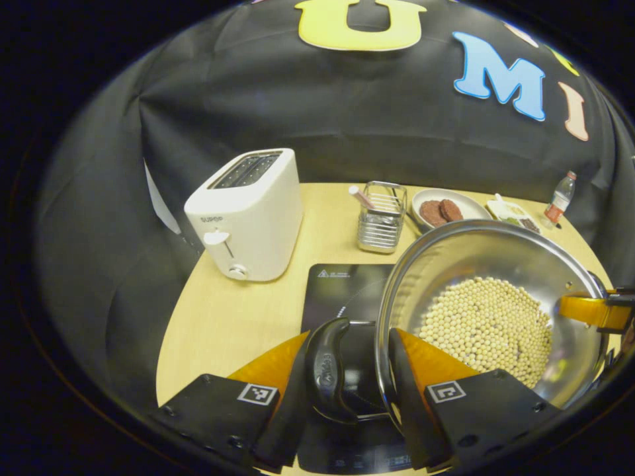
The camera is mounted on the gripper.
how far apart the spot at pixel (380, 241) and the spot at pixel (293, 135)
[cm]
39.7 cm
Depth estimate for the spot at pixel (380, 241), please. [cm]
38.7 cm
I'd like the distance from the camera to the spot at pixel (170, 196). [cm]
64.2 cm
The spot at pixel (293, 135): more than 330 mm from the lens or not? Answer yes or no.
yes
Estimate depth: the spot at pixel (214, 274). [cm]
38.5 cm
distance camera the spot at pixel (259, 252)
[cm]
31.1 cm
